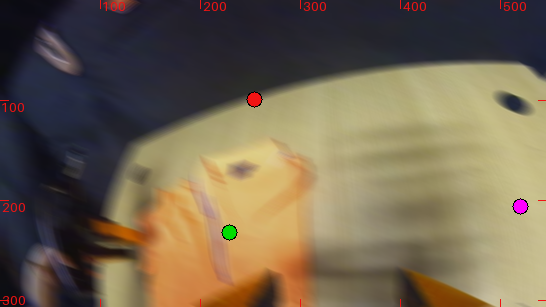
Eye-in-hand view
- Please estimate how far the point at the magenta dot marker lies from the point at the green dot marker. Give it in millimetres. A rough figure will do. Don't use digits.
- three hundred seventy-eight millimetres
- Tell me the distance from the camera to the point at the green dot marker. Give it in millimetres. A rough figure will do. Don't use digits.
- three hundred seven millimetres
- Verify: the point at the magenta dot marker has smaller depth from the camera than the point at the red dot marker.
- yes
